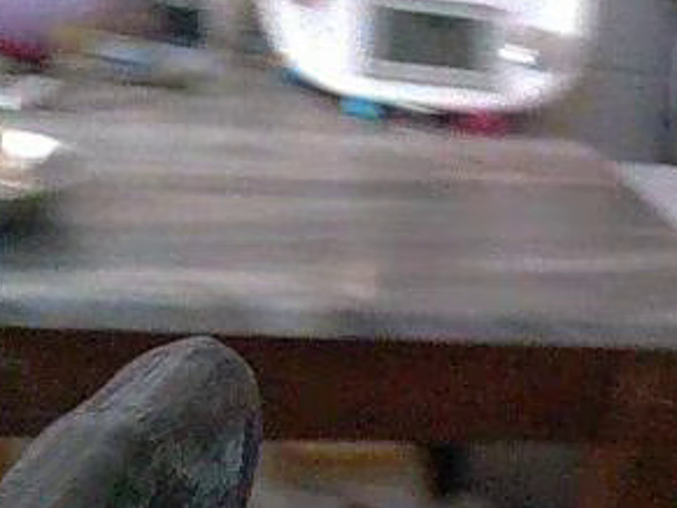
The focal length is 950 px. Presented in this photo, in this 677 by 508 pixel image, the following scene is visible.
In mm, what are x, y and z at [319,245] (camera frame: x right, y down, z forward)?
(-9, -4, 519)

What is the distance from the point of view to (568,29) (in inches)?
32.26

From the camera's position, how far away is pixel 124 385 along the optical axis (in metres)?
0.09

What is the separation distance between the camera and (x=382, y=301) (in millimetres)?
455

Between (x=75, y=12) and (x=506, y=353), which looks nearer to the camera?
(x=506, y=353)

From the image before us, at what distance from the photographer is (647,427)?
0.50 metres

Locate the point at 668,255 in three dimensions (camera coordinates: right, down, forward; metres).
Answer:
(0.197, 0.000, 0.545)

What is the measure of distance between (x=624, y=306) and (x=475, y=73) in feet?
1.25

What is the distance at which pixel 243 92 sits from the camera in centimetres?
85.3

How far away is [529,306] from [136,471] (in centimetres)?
40.2

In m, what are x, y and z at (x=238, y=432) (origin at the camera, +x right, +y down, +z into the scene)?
(-0.010, 0.018, 0.095)

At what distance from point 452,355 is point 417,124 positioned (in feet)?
1.22

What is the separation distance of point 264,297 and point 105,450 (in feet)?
1.24

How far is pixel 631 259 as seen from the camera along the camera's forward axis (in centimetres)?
53.1

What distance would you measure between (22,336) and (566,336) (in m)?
0.26

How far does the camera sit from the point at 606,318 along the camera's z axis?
457mm

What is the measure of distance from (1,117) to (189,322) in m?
0.34

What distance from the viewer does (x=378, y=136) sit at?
762 millimetres

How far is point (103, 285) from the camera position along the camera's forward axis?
45.5cm
